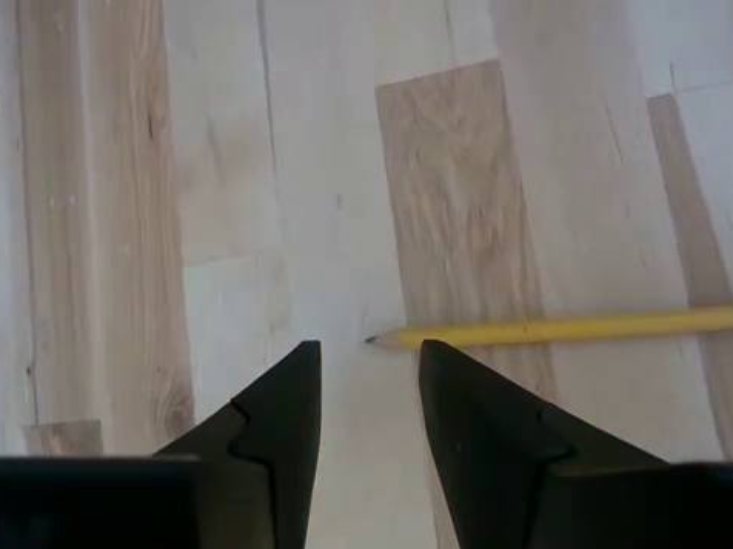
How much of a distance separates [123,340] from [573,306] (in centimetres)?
17.2

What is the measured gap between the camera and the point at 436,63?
189 mm

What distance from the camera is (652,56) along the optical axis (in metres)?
0.175

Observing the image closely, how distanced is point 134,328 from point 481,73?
0.168 meters

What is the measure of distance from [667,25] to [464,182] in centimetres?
8.4

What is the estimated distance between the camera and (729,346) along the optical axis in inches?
6.35

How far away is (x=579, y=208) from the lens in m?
0.174

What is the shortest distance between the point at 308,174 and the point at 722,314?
14.6 centimetres

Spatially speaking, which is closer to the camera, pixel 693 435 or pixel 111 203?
pixel 693 435

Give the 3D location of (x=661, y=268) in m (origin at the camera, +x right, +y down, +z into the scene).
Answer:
(0.095, -0.002, 0.167)

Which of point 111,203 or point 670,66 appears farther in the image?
point 111,203

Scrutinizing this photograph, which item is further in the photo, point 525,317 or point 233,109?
point 233,109

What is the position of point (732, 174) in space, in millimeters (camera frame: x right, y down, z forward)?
(116, -32, 167)

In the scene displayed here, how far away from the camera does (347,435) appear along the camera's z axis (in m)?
0.178

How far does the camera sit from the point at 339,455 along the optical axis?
0.584 feet

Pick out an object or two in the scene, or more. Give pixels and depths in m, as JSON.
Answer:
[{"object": "yellow pencil", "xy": [601, 323], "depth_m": 0.167}]

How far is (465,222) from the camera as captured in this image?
0.180 m

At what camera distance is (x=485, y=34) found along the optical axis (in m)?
0.187
